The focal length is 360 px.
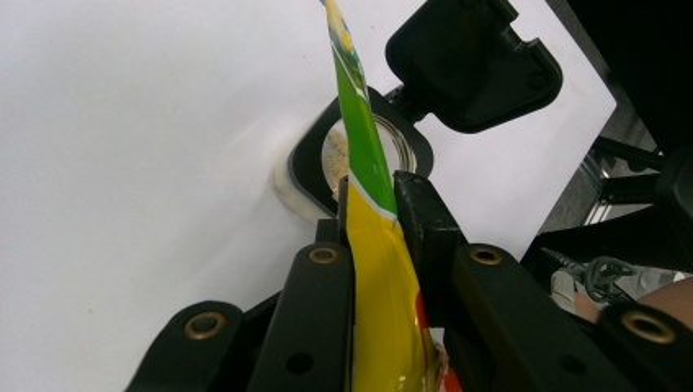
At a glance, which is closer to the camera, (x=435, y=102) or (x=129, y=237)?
(x=435, y=102)

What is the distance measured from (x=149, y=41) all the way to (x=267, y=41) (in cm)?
8.1

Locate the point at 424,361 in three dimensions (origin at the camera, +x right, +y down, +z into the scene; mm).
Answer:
(16, 33, 71)

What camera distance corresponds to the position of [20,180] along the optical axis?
0.692 feet

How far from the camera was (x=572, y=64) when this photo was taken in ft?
1.275

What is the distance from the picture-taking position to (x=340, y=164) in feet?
0.657

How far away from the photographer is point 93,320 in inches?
8.67

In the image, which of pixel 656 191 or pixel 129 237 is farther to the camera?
pixel 656 191

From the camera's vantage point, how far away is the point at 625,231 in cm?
43.2

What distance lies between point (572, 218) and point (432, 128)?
1289mm

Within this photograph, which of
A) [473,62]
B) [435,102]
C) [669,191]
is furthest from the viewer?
[669,191]

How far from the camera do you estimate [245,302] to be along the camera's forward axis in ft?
0.835

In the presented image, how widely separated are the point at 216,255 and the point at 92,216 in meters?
0.080

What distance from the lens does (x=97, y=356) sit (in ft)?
0.722

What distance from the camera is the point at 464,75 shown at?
0.179 m

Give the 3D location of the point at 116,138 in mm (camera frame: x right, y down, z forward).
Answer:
(-150, -38, 230)

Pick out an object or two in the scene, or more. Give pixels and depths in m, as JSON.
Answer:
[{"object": "small jar", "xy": [339, 159], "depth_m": 0.200}]

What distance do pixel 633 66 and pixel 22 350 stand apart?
1524mm
